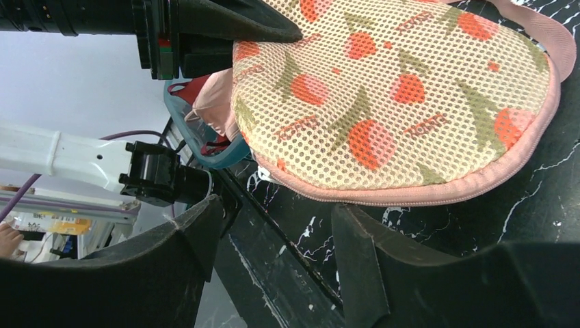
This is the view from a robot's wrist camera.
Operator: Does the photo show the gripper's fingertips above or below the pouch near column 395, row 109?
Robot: Below
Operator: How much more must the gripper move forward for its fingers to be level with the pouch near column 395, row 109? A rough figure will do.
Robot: 4 cm
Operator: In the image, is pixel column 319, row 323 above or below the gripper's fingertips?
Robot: Below
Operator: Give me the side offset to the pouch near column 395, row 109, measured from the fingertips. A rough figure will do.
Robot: Right by 6 cm
